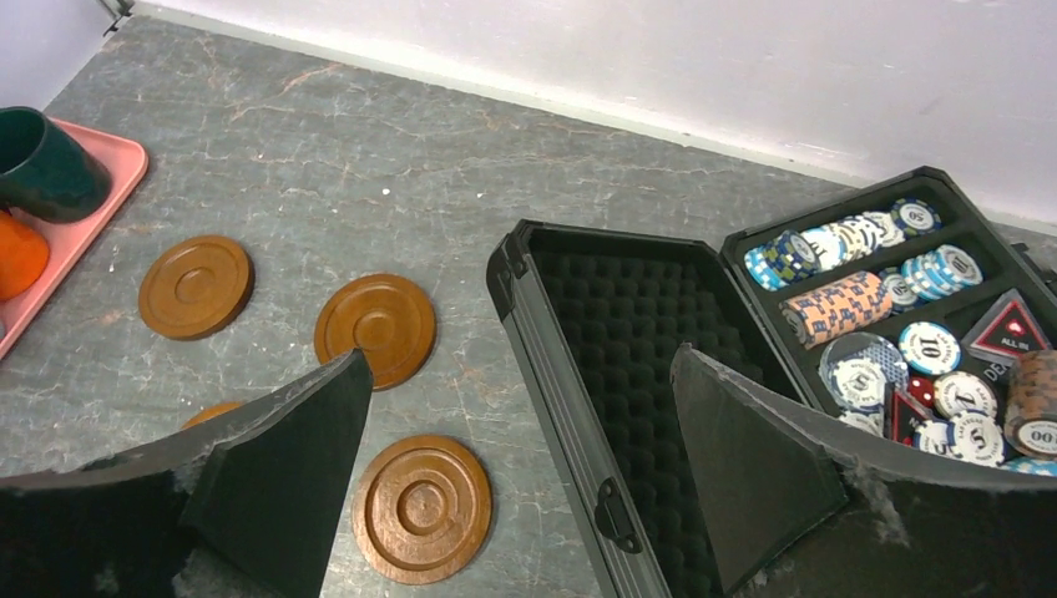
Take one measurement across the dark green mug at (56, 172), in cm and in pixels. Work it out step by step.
Real size ≈ 9.9 cm
Edge pixels: (56, 125), (56, 222)
Size in pixels = 222 - 125 = 97 px
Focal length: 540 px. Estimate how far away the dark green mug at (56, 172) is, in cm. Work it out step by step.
Depth = focal length * real size / size in pixels = 540 * 9.9 / 97 = 55.1 cm
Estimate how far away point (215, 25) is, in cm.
68.3
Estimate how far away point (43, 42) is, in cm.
67.6
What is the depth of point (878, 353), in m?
0.392
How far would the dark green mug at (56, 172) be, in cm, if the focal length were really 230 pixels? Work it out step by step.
Depth = focal length * real size / size in pixels = 230 * 9.9 / 97 = 23.5 cm
